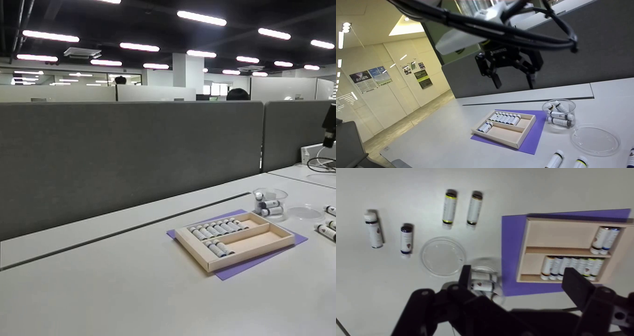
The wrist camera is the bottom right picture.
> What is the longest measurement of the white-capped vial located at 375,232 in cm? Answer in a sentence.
From one end to the other, the white-capped vial located at 375,232 is roughly 8.0cm.
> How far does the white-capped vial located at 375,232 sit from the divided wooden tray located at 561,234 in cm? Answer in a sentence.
A straight line from the divided wooden tray located at 561,234 to the white-capped vial located at 375,232 would be 44.8cm long.
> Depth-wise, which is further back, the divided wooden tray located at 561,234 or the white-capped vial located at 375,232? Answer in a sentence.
Of the divided wooden tray located at 561,234 and the white-capped vial located at 375,232, the more distant from the viewpoint is the divided wooden tray.
